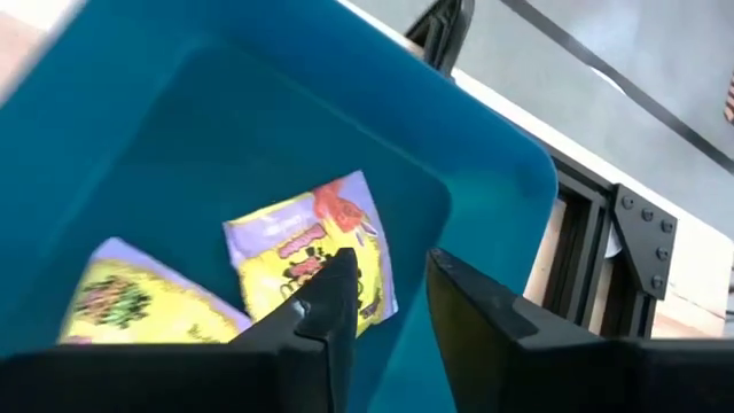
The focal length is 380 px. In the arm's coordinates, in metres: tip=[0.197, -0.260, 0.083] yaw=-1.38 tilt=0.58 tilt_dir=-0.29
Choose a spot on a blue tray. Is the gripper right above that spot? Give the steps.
Blue tray: at (197, 107)
Going straight down, the gripper lands at: (337, 264)
Gap right in the image ~ -0.071 m
Gap up in the image ~ 0.076 m
Image right, in the arm's axes = (cos(yaw), sin(yaw)) = (cos(-1.38), sin(-1.38)) = (0.190, -0.982)
Image up, in the arm's axes = (-sin(yaw), cos(yaw)) = (0.982, 0.190)
Move = gap right * image right + gap up * image up = -0.071 * (0.190, -0.982) + 0.076 * (0.982, 0.190) = (0.061, 0.084) m
Target = tip + move = (0.197, -0.260) + (0.061, 0.084) = (0.258, -0.176) m
Length of the move = sqrt(0.061**2 + 0.084**2) = 0.104 m
Lined up (within 0.02 m)? 0.104 >= 0.02, so no
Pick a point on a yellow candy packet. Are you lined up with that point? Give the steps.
Yellow candy packet: at (283, 239)
Going straight down, the gripper lands at: (337, 264)
Gap right in the image ~ -0.028 m
Gap up in the image ~ 0.012 m
Image right, in the arm's axes = (cos(yaw), sin(yaw)) = (cos(-1.38), sin(-1.38)) = (0.190, -0.982)
Image up, in the arm's axes = (-sin(yaw), cos(yaw)) = (0.982, 0.190)
Move = gap right * image right + gap up * image up = -0.028 * (0.190, -0.982) + 0.012 * (0.982, 0.190) = (0.006, 0.030) m
Target = tip + move = (0.197, -0.260) + (0.006, 0.030) = (0.203, -0.230) m
Length of the move = sqrt(0.006**2 + 0.030**2) = 0.031 m
Lined up (within 0.02 m)? 0.031 >= 0.02, so no
